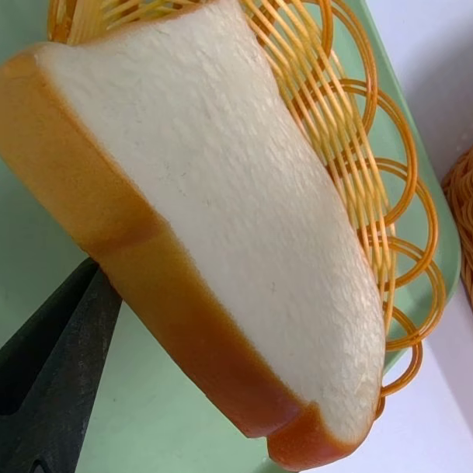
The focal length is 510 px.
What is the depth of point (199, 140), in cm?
12.4
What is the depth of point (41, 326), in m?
0.089
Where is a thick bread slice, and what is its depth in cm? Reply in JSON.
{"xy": [137, 123], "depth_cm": 10.6}
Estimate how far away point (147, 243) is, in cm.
10.5
